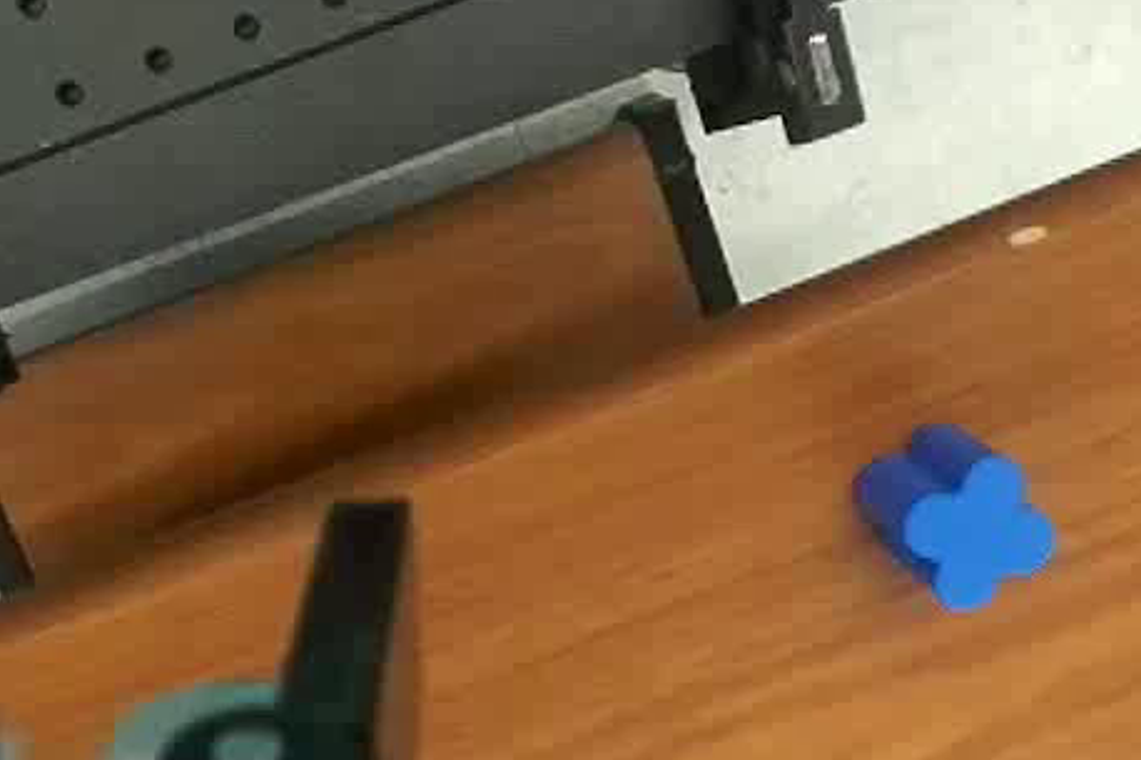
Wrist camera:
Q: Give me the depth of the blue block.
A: 50.5 cm.
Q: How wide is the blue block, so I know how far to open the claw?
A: 4.3 cm.
